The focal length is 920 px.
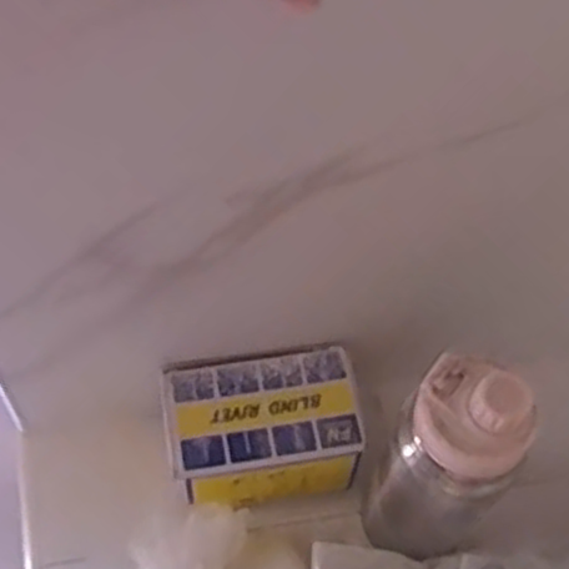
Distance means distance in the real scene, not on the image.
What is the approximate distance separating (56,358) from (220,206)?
0.645 ft

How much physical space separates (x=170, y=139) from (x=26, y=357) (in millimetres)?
218

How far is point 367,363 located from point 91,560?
25.5cm

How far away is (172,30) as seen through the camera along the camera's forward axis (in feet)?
1.482

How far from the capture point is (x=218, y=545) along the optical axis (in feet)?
2.066

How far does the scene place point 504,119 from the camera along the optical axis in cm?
49.7

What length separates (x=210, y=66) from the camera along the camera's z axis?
18.43 inches

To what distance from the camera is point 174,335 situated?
2.157 feet

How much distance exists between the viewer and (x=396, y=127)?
0.499m

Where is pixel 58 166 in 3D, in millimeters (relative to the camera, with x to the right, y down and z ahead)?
(-116, -60, 478)

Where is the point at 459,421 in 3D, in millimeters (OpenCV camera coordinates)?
(97, 76, 504)

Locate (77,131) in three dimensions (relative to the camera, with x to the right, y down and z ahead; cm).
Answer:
(-10.4, -7.6, 46.8)

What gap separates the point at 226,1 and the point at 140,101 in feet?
0.212

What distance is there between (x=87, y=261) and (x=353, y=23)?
7.95 inches

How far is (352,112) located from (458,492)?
0.232 metres

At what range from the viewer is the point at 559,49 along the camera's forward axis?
476 millimetres

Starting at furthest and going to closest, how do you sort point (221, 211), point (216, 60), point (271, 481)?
point (271, 481)
point (221, 211)
point (216, 60)

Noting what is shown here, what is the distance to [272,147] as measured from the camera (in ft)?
1.630

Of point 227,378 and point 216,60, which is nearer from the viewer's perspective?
point 216,60

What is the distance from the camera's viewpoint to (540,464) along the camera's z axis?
0.741 metres

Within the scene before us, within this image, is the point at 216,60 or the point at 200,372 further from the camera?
the point at 200,372

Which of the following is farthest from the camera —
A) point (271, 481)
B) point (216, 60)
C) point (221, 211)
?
point (271, 481)
